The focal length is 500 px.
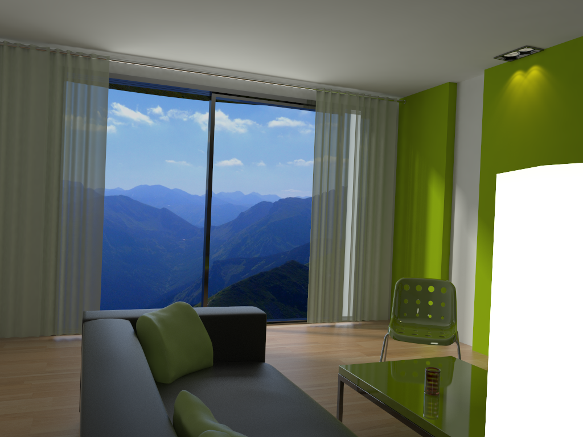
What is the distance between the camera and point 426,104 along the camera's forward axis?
5.53 meters

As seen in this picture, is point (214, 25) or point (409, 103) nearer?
point (214, 25)

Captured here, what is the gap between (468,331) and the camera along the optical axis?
494cm

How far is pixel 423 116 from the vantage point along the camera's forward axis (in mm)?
5562

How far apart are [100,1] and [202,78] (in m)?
1.66

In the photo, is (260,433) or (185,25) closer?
(260,433)

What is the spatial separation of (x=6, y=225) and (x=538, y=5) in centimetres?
450

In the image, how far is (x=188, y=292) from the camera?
11.3m

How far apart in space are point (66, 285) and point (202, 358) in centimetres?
253

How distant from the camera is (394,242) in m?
6.01

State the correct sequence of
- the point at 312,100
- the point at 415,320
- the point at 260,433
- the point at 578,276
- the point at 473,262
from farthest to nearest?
the point at 312,100
the point at 473,262
the point at 415,320
the point at 260,433
the point at 578,276

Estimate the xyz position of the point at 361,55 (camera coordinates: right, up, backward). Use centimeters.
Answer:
(62, 144, -446)

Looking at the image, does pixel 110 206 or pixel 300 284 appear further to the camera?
pixel 300 284

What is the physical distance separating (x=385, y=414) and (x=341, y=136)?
329cm

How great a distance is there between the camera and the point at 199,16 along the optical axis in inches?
147

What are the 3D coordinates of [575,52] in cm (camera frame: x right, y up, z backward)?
(216, 126, -384)

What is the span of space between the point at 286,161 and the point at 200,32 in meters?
7.54

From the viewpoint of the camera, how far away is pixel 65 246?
181 inches

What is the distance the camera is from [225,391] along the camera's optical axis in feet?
7.59

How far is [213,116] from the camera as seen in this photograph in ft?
17.1

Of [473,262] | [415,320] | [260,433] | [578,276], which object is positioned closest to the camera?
[578,276]

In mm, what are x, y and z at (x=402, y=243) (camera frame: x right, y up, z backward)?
(1285, -287, -5858)

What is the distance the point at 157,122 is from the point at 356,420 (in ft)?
30.4
